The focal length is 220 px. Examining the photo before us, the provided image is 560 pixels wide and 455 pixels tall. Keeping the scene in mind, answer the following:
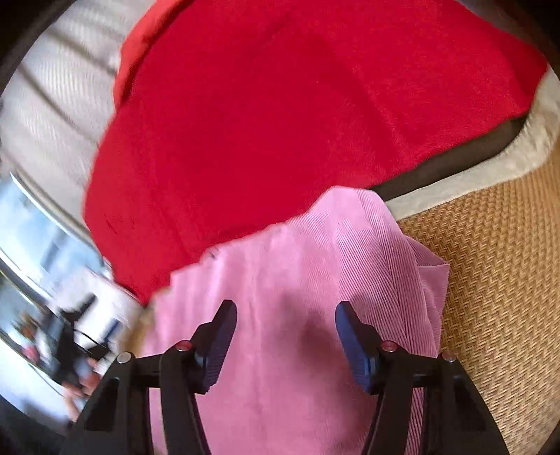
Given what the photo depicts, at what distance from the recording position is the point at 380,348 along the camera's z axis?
0.076 m

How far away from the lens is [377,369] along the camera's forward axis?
0.067 m

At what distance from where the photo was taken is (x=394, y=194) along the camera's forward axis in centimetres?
23.7

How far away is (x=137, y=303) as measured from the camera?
0.528 m

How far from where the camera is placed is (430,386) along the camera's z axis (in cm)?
5.7
